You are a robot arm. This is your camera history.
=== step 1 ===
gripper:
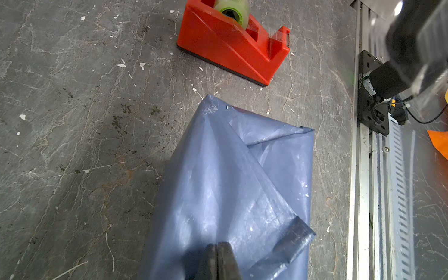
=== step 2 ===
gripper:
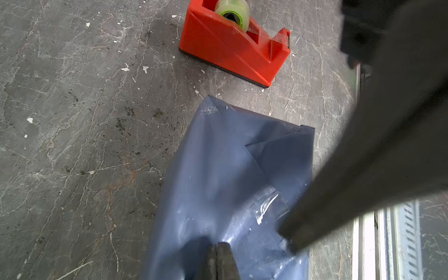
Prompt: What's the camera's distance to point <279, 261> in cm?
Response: approx. 9.0 centimetres

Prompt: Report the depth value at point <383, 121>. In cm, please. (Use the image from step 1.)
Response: approx. 40.3 centimetres

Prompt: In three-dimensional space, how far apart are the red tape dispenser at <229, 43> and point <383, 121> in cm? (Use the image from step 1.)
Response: approx. 33.9 centimetres

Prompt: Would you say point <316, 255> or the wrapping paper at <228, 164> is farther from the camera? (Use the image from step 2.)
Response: point <316, 255>

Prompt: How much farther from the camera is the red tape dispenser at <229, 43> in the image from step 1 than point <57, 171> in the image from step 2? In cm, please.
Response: 8.4 centimetres

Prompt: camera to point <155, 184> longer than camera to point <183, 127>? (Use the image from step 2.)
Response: no

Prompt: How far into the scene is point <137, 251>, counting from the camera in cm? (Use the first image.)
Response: approx. 18.6 centimetres

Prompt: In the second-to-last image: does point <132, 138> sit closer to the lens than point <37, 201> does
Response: no

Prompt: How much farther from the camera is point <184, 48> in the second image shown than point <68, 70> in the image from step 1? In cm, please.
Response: 6.8 centimetres

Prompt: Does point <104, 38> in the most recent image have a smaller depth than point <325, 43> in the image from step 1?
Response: yes

